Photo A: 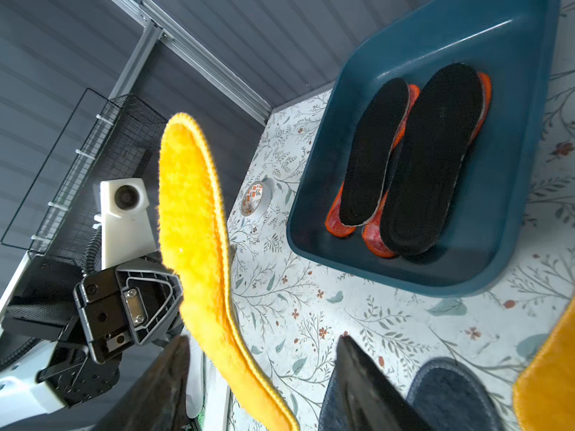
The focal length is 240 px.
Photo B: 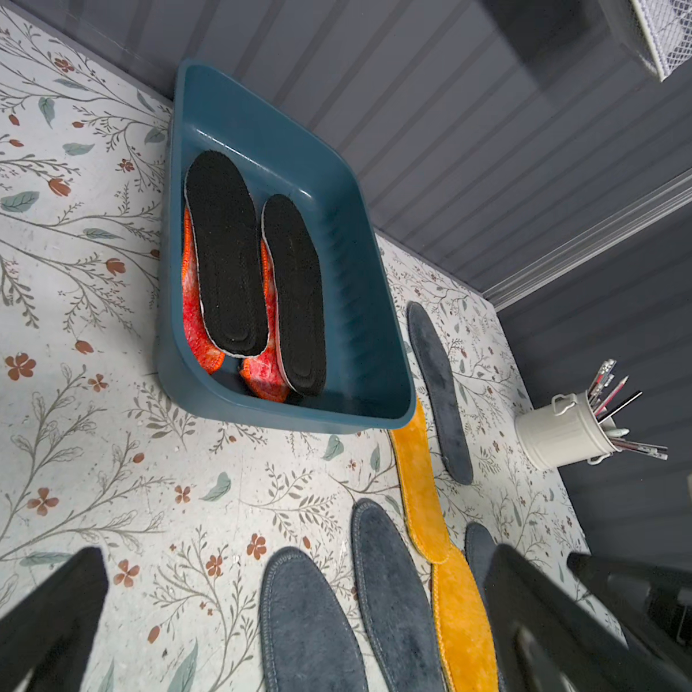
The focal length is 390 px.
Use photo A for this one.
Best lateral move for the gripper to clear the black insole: left.
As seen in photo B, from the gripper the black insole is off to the left.
